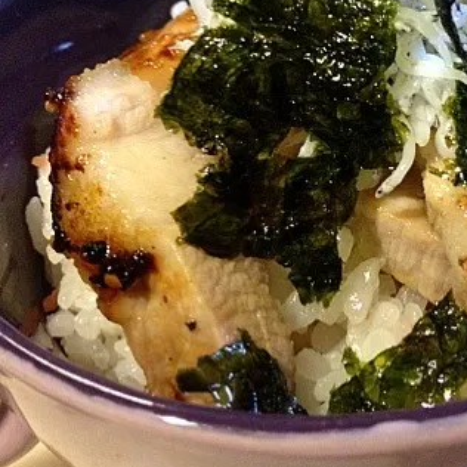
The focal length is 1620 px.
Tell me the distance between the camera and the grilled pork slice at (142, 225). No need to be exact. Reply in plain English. 0.23 m or so.
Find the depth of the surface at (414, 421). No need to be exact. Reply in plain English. That's 0.19 m.
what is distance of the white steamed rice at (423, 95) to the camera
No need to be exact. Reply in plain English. Depth: 0.25 m.
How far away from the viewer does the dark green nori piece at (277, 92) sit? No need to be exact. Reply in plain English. Maybe 0.24 m.
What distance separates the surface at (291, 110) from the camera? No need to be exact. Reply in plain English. Around 0.24 m.
